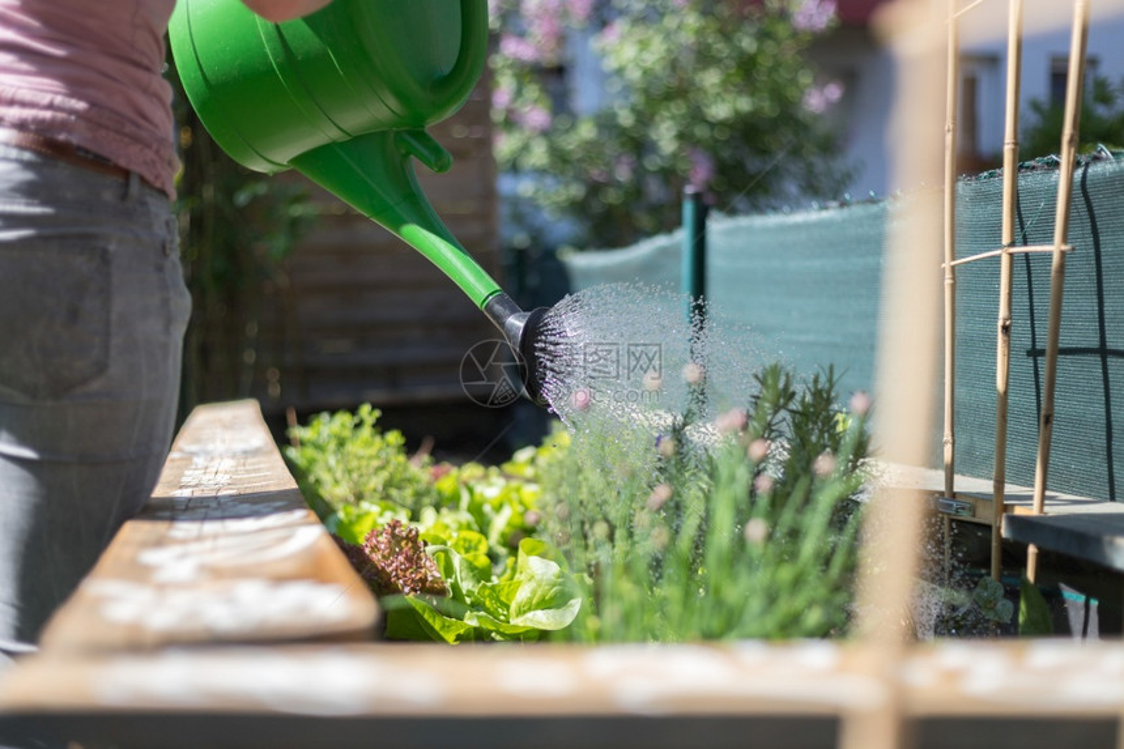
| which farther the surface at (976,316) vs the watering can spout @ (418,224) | the surface at (976,316) |
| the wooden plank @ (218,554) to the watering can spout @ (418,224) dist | 0.36 meters |
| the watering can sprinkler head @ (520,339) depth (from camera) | 1.16 meters |
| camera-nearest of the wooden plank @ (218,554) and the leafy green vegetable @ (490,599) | the wooden plank |
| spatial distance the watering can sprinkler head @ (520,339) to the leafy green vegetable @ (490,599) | 0.27 meters |
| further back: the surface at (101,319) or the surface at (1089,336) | the surface at (1089,336) |
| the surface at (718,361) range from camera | 1.28 meters |
